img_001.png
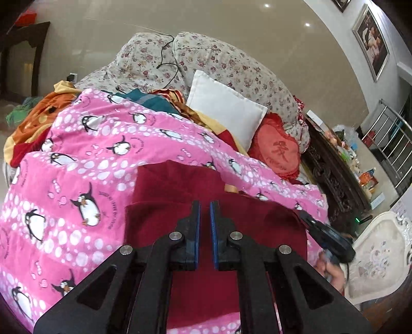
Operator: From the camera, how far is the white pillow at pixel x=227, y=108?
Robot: 66.5 cm
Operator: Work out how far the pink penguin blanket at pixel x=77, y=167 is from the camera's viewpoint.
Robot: 19.0 cm
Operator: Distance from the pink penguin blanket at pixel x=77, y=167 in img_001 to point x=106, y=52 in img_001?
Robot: 101.6 cm
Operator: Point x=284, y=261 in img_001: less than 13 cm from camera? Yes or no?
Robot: yes
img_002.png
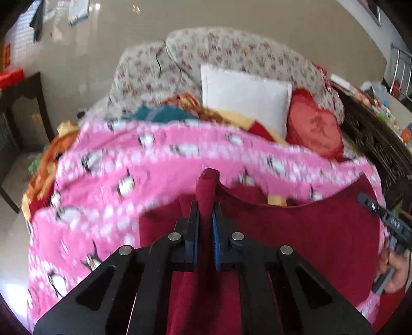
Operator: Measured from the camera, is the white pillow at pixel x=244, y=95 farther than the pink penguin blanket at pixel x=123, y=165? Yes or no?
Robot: yes
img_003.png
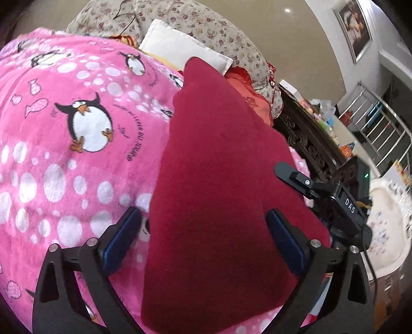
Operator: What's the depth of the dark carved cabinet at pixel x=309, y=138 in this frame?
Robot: 94.8 cm
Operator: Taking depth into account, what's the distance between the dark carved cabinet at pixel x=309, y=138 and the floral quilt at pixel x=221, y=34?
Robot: 89.2 cm
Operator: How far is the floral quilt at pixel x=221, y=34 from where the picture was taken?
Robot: 56.6 cm
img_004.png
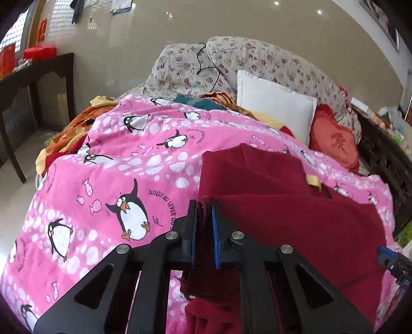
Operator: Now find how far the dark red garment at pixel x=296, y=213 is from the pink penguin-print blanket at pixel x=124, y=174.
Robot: 17.8 cm
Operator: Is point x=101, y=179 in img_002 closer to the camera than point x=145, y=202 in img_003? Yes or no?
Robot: no
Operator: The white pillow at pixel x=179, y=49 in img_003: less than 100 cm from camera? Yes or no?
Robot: yes
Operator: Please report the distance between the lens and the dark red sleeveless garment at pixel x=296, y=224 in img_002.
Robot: 16.8 cm
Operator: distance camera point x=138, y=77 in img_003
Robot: 16.9 cm
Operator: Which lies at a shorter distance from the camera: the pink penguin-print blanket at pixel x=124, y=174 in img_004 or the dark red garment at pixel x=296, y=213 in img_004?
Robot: the dark red garment
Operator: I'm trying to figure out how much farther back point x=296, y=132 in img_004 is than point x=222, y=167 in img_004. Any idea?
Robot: 41.7 cm
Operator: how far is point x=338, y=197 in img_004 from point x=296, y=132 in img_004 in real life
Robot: 41.1 cm
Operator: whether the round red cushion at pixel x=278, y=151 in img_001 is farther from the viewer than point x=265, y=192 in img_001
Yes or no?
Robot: yes
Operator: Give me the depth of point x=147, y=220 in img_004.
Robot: 13.4 cm
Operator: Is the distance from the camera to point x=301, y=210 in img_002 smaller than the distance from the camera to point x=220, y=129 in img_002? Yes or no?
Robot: yes
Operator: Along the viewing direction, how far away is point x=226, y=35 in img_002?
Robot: 51.6 cm
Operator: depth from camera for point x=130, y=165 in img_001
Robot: 23.7 cm
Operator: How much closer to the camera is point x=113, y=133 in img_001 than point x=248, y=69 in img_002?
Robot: 29.5 cm
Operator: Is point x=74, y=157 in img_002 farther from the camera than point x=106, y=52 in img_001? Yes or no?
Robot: no
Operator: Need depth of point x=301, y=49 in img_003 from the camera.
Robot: 91.5 cm
